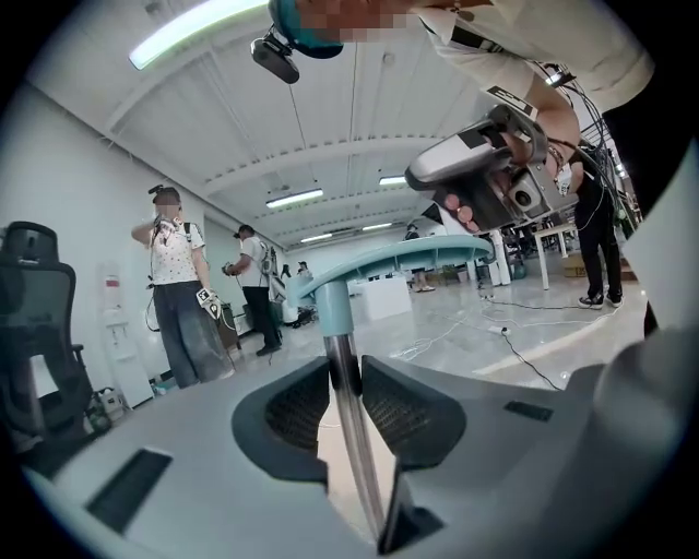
> Report the point-to-point distance between the point at (x=384, y=324) and the point at (x=268, y=290). Measure in feet. Roughly is fine. Answer in a sentence.
The 3D distance between the point at (x=384, y=324) and the point at (x=268, y=290) comes to 6 feet.
> How far is the point at (x=347, y=238) from where the picture was taken? Measure in feet. Roughly is fine. Answer in a sentence.
The photo places the point at (x=347, y=238) at a depth of 19 feet.
> What's the 3D distance the point at (x=360, y=331) to the point at (x=211, y=192)? Measure in feet. Roughly is fine. Answer in a sentence.
The Euclidean distance from the point at (x=360, y=331) to the point at (x=211, y=192) measures 12 feet.
> The point at (x=360, y=331): more than 20 feet from the lens or not?
No
> What's the range from the camera to the point at (x=335, y=137)? Measure in feet. Roughly is fine. Answer in a sentence.
Judging by eye, the point at (x=335, y=137) is 7 feet from the camera.
> what depth is the point at (x=211, y=192) at
Measure in feet. Roughly is fine. Answer in a sentence.
From the viewpoint of this photo, the point at (x=211, y=192) is 8 feet away.
